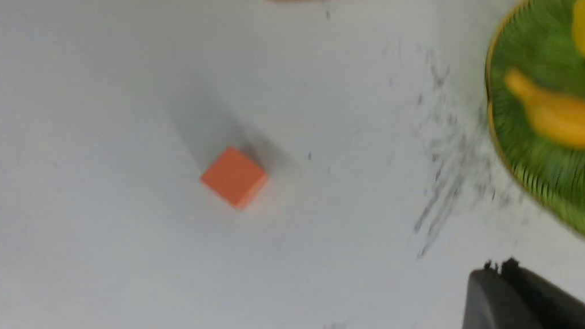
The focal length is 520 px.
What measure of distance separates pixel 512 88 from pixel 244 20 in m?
0.216

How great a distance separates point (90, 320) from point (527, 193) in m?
0.343

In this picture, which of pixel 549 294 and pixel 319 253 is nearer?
pixel 549 294

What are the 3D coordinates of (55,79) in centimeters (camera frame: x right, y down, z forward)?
(-19.5, -7.0, 43.4)

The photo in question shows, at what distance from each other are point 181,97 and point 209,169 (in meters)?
0.081

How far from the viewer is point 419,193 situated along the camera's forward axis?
407mm

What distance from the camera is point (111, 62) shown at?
0.435m

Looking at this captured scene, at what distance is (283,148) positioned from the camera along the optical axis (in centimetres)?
41.6

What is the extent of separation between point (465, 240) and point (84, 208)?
11.88 inches

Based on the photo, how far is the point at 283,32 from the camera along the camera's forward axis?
431mm

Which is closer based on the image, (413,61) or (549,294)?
(549,294)

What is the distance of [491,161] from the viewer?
409 mm

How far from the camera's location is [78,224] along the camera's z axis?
1.360ft

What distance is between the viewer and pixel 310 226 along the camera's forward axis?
15.98 inches

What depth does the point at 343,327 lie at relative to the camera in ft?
1.288

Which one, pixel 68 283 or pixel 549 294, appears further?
pixel 68 283

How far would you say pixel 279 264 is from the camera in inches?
15.84

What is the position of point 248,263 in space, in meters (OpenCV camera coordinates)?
(-0.035, 0.077, 0.404)

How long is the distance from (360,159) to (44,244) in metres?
0.260

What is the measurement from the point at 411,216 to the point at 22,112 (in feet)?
1.070

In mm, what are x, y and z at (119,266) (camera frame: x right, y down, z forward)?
(-136, 80, 408)
